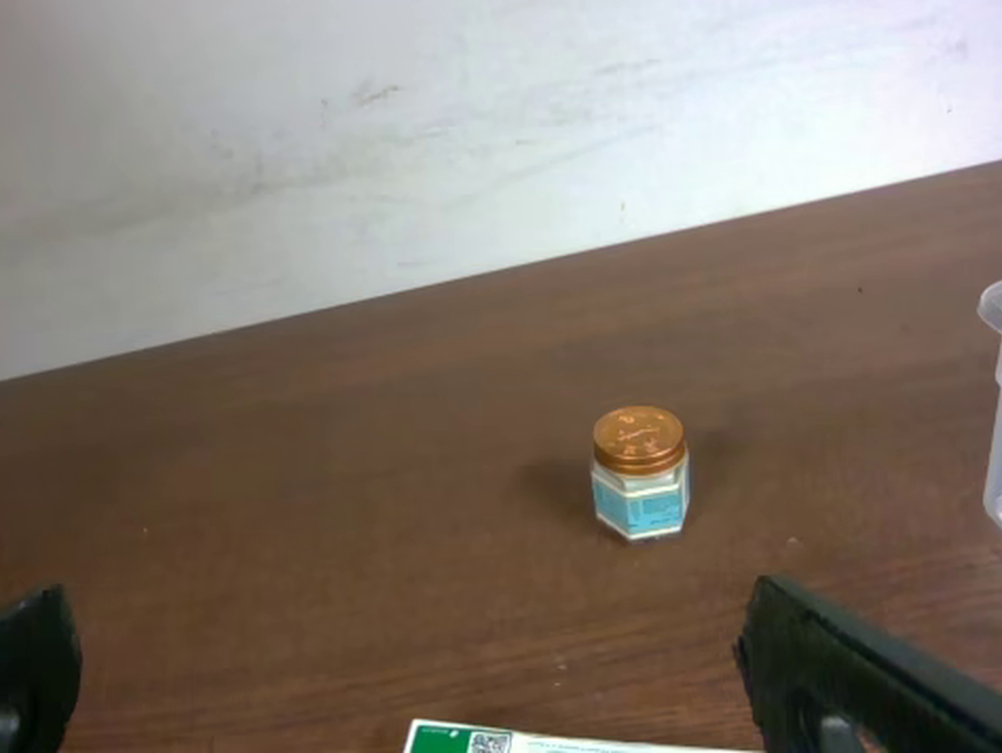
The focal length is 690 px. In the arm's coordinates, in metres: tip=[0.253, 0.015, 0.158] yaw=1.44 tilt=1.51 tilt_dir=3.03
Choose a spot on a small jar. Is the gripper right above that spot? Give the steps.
Small jar: pixel (641, 498)
Where the gripper would land: below the image
Error right in the image ≈ 0.068 m
Error up in the image ≈ 0.170 m
Image right, in the arm's axes = (cos(yaw), sin(yaw)) = (cos(1.44), sin(1.44)) = (0.130, 0.991)
Image up, in the arm's axes = (-sin(yaw), cos(yaw)) = (-0.991, 0.130)
Move = error right × image right + error up × image up = 0.068 × (0.130, 0.991) + 0.170 × (-0.991, 0.130) = (-0.160, 0.089) m
Goal = tip + move = (0.253, 0.015) + (-0.160, 0.089) = (0.093, 0.104) m
Distance to move = √((-0.160)² + 0.089²) = 0.183 m
Lined up (within 0.02 m)? 0.183 ≥ 0.02, so no
